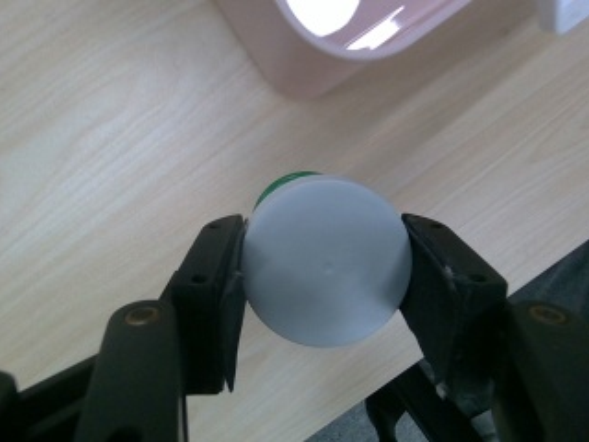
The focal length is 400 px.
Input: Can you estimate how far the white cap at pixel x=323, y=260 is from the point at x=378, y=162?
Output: About 17 centimeters apart.
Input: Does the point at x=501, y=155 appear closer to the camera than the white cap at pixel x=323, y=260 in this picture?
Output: No
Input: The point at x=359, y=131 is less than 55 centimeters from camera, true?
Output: Yes
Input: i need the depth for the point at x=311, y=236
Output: 9 centimeters.
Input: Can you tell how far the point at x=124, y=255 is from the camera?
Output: The depth is 24 centimeters.
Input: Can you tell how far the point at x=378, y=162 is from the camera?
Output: 25 centimeters from the camera.
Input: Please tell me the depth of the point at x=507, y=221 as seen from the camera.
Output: The point at x=507, y=221 sits about 27 centimeters away.
